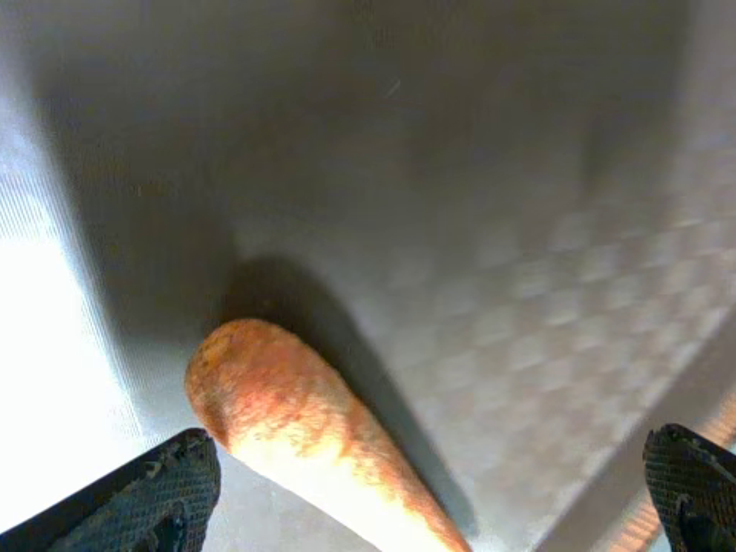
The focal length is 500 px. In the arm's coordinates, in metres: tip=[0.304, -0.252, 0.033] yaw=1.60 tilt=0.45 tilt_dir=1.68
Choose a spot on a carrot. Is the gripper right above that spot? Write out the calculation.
Carrot: pixel (279, 411)
Spot straight below the gripper: (353, 343)
Gap right in the image ≈ -0.023 m
Gap up in the image ≈ 0.002 m
Image right, in the arm's axes = (cos(yaw), sin(yaw)) = (cos(1.60), sin(1.60)) = (-0.029, 1.000)
Image up, in the arm's axes = (-sin(yaw), cos(yaw)) = (-1.000, -0.029)
Move = gap right · image right + gap up · image up = -0.023 · (-0.029, 1.000) + 0.002 · (-1.000, -0.029) = (-0.001, -0.023) m
Target = tip + move = (0.304, -0.252) + (-0.001, -0.023) = (0.303, -0.275) m
Distance to move = √((-0.001)² + (-0.023)²) = 0.023 m
Lined up (within 0.02 m)? 0.023 ≥ 0.02, so no
